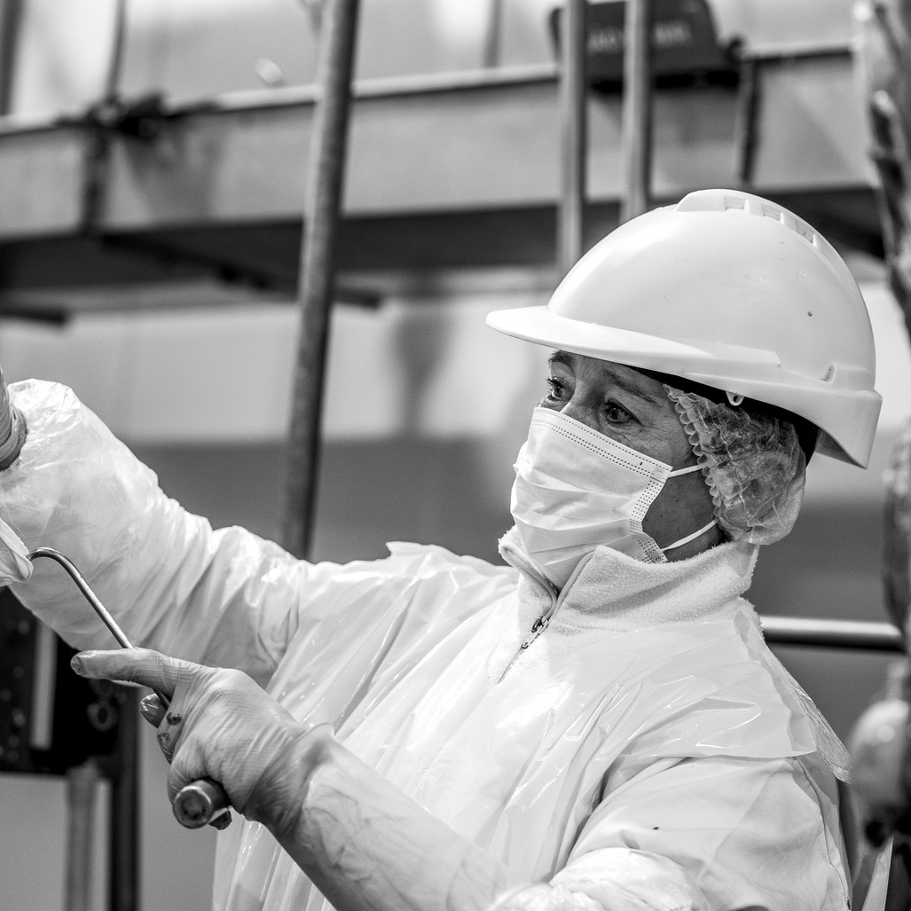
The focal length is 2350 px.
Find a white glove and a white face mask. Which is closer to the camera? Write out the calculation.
White glove: at (212, 727), depth ≈ 153.9 cm
White face mask: at (584, 496), depth ≈ 175.6 cm
Depths: 153.9 < 175.6
Closer to the camera: white glove
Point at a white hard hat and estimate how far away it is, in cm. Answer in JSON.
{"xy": [722, 312], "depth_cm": 173.2}
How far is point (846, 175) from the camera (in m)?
2.52
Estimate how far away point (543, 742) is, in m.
1.70
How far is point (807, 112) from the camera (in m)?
2.53
